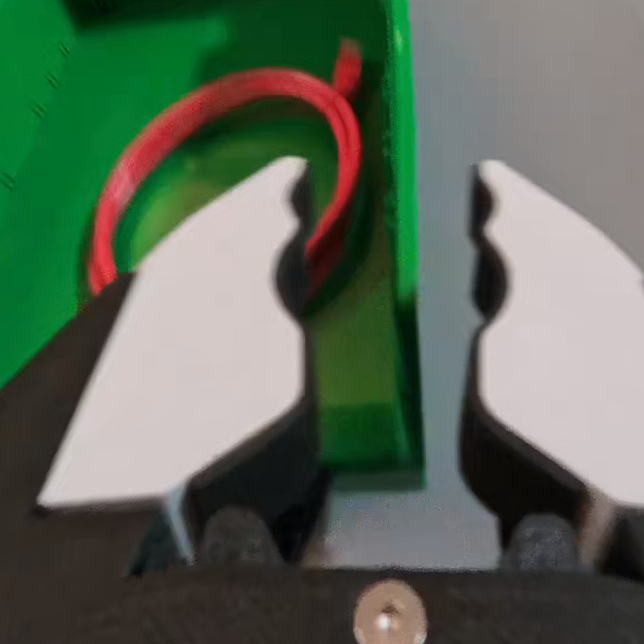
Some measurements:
Guess how far the point at (16,100) is from the lens.
300 millimetres
Tell me how far into the scene the point at (627,48) sits, measured from the camera.
257 millimetres
Depth reading at the point at (605,473)?
68 millimetres
